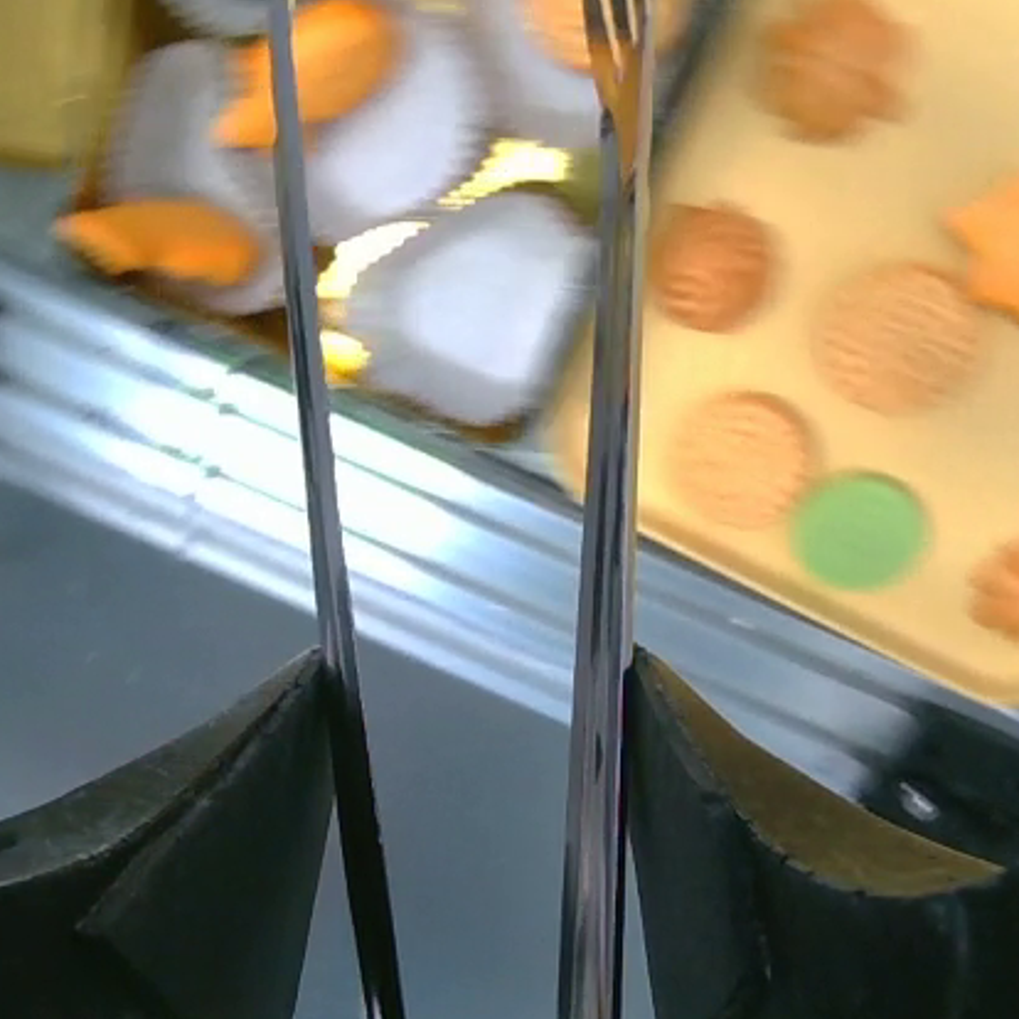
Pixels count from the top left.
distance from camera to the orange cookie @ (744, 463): 13.5 in
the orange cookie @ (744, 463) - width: 2.0 in
